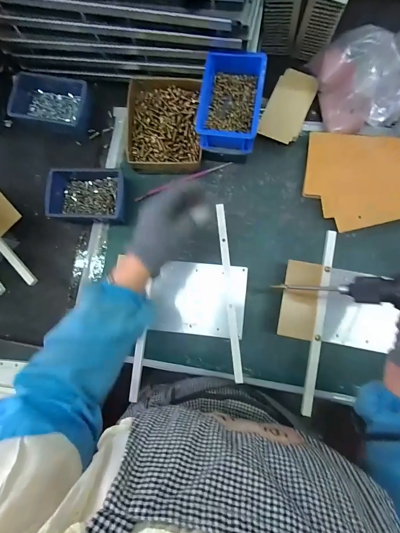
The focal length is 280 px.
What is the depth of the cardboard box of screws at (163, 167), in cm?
54.3
